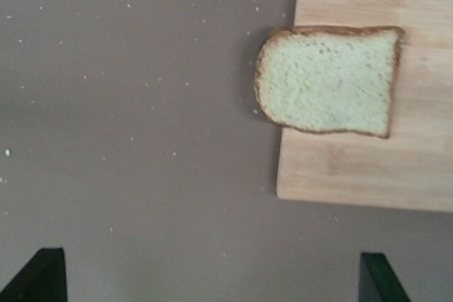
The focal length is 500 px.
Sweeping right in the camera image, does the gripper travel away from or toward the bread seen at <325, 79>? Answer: Toward.
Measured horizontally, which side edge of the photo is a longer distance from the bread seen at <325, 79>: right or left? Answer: Left.
